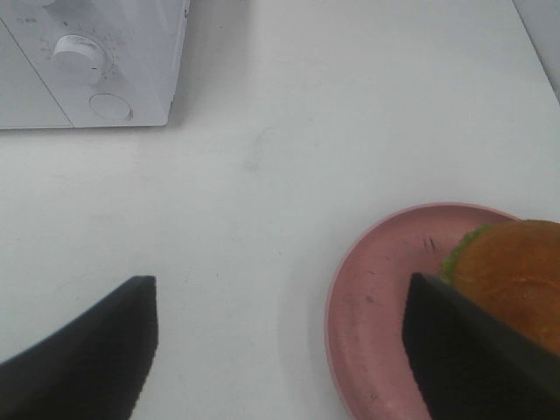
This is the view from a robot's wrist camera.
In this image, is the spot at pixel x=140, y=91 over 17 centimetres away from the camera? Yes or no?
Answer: yes
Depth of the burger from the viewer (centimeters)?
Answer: about 25.9 centimetres
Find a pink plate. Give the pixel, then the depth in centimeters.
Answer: x=376, y=297, 35.0 centimetres
